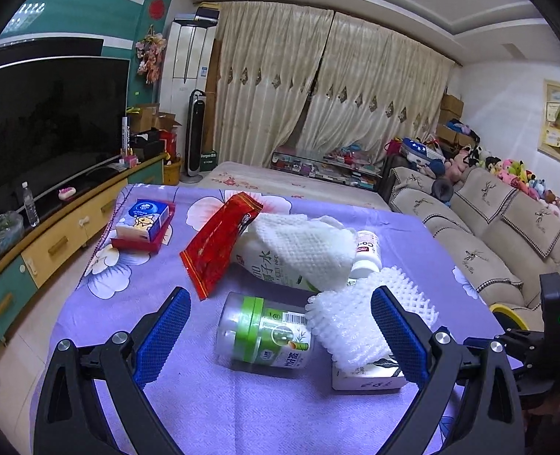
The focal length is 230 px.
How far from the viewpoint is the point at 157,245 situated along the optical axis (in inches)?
10.10

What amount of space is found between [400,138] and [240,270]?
293.4cm

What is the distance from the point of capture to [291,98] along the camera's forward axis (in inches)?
93.30

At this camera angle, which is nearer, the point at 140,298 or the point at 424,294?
the point at 140,298

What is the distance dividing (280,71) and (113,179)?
2.126 m

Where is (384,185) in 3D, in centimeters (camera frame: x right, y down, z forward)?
(115.8, -46.2, 229.7)

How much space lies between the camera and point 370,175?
245.9cm

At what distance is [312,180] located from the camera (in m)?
2.348

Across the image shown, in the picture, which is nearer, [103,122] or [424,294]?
[424,294]

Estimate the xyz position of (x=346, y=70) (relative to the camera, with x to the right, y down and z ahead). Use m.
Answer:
(0.793, -1.857, 2.136)

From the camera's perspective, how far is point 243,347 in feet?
0.471

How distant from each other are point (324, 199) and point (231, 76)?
6.125 feet

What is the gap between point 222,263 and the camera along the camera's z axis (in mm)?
218

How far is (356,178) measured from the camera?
8.025ft

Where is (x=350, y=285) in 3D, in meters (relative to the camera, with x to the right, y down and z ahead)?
(0.061, 0.050, 0.186)

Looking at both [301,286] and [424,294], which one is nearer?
[301,286]

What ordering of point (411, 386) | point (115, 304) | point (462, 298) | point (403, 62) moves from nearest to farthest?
point (411, 386)
point (115, 304)
point (462, 298)
point (403, 62)

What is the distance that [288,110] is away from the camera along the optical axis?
2.441 meters

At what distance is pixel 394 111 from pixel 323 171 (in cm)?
124.2

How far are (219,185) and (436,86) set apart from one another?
114.94 inches

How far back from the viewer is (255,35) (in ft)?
6.407

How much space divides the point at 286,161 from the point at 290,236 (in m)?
2.415

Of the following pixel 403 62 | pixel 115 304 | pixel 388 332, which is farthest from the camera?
pixel 403 62
